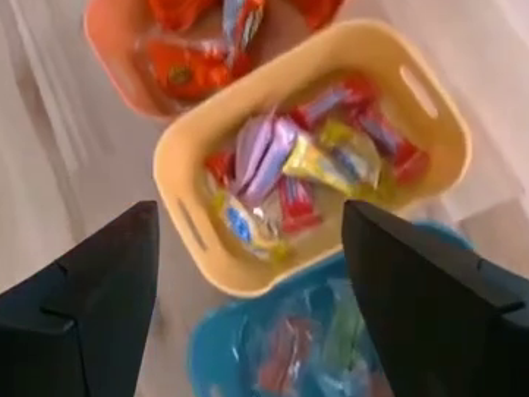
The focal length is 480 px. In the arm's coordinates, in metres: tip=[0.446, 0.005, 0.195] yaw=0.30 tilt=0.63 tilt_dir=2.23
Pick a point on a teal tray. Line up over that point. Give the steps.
Teal tray: at (211, 358)
Where the gripper would land: (307, 237)
Error right in the image ≈ -0.053 m
Error up in the image ≈ -0.065 m
Image right, in the arm's axes = (cos(yaw), sin(yaw)) = (cos(0.30), sin(0.30)) = (0.955, 0.296)
Image up, in the arm's axes = (-sin(yaw), cos(yaw)) = (-0.296, 0.955)
Move = error right · image right + error up · image up = -0.053 · (0.955, 0.296) + (-0.065) · (-0.296, 0.955) = (-0.031, -0.078) m
Goal = tip + move = (0.446, 0.005) + (-0.031, -0.078) = (0.415, -0.073) m
Distance to move = √((-0.031)² + (-0.078)²) = 0.084 m
Already lined up (within 0.02 m)? 0.084 ≥ 0.02, so no
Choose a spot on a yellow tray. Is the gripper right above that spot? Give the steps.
Yellow tray: at (438, 109)
Where the gripper would land: (307, 237)
Error right in the image ≈ 0.073 m
Error up in the image ≈ 0.066 m
Image right, in the arm's axes = (cos(yaw), sin(yaw)) = (cos(0.30), sin(0.30)) = (0.955, 0.296)
Image up, in the arm's axes = (-sin(yaw), cos(yaw)) = (-0.296, 0.955)
Move = error right · image right + error up · image up = 0.073 · (0.955, 0.296) + 0.066 · (-0.296, 0.955) = (0.050, 0.085) m
Goal = tip + move = (0.446, 0.005) + (0.050, 0.085) = (0.496, 0.090) m
Distance to move = √(0.050² + 0.085²) = 0.099 m
Lined up (within 0.02 m)? 0.099 ≥ 0.02, so no
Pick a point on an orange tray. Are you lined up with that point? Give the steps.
Orange tray: at (113, 6)
Where the gripper would land: (307, 237)
Error right in the image ≈ -0.118 m
Error up in the image ≈ 0.149 m
Image right, in the arm's axes = (cos(yaw), sin(yaw)) = (cos(0.30), sin(0.30)) = (0.955, 0.296)
Image up, in the arm's axes = (-sin(yaw), cos(yaw)) = (-0.296, 0.955)
Move = error right · image right + error up · image up = -0.118 · (0.955, 0.296) + 0.149 · (-0.296, 0.955) = (-0.157, 0.107) m
Goal = tip + move = (0.446, 0.005) + (-0.157, 0.107) = (0.289, 0.112) m
Distance to move = √((-0.157)² + 0.107²) = 0.190 m
Lined up (within 0.02 m)? 0.190 ≥ 0.02, so no
